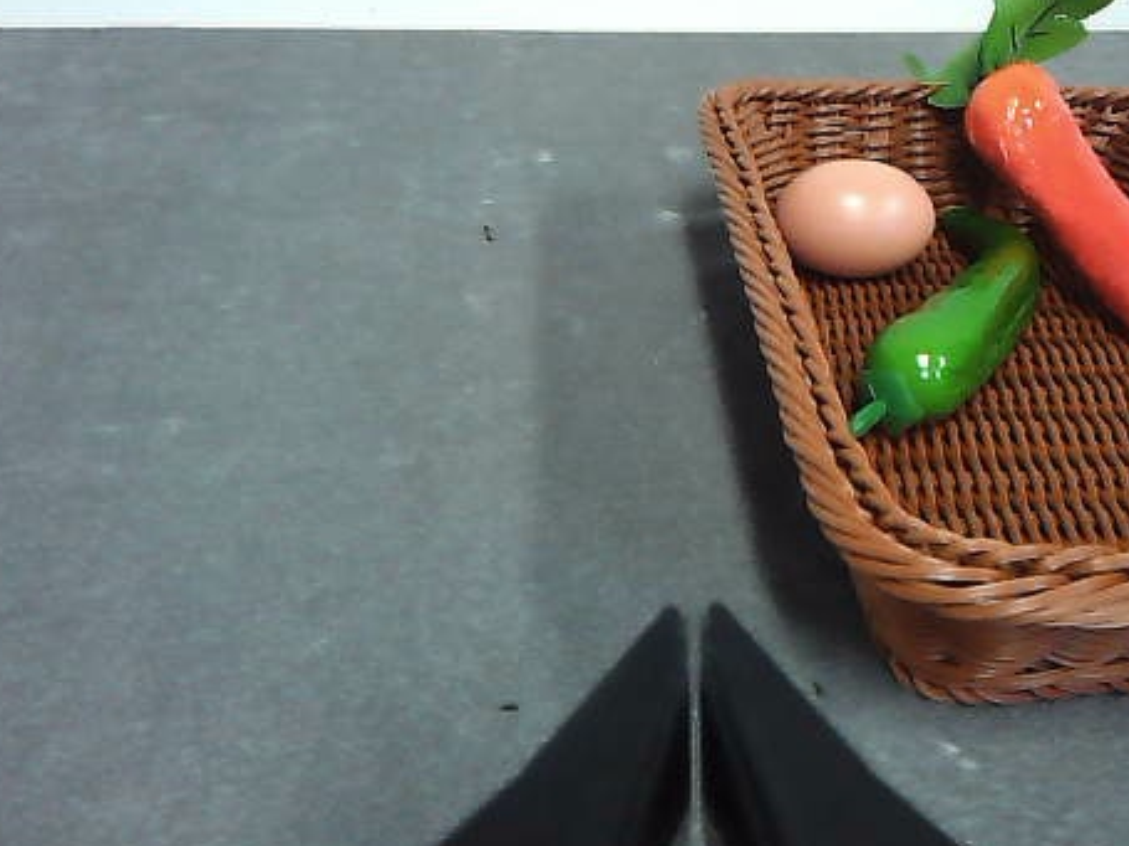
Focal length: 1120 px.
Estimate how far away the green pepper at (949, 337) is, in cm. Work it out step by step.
Actual size ~ 3.3 cm
Endpoints: (907, 314), (998, 365)
Size in pixels = sqrt((998 - 907)**2 + (365 - 314)**2) = 104 px
Depth = focal length * actual size / size in pixels = 1120 * 3.3 / 104 = 35.5 cm
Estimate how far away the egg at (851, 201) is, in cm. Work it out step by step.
Actual size ~ 4.4 cm
Endpoints: (838, 160), (875, 273)
Size in pixels = sqrt((875 - 838)**2 + (273 - 160)**2) = 119 px
Depth = focal length * actual size / size in pixels = 1120 * 4.4 / 119 = 41.4 cm
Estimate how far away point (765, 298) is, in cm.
30.6
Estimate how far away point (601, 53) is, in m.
0.68
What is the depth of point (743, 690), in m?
0.10
